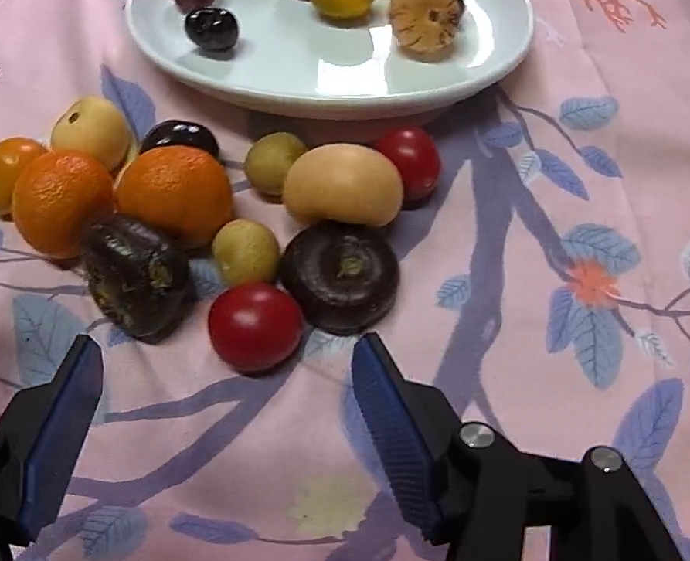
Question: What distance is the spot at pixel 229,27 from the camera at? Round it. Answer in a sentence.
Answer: Relative to the camera, the spot at pixel 229,27 sits at a depth of 23 centimeters.

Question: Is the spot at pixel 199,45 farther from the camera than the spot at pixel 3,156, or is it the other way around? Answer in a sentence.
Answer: Of the spot at pixel 199,45 and the spot at pixel 3,156, the one with the larger depth is the spot at pixel 199,45.

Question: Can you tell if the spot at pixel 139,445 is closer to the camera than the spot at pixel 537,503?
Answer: no

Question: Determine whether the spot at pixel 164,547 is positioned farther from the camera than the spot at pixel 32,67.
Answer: no

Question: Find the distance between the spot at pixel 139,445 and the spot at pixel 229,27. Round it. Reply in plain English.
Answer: Straight-line distance, the spot at pixel 139,445 to the spot at pixel 229,27: 21 centimeters.

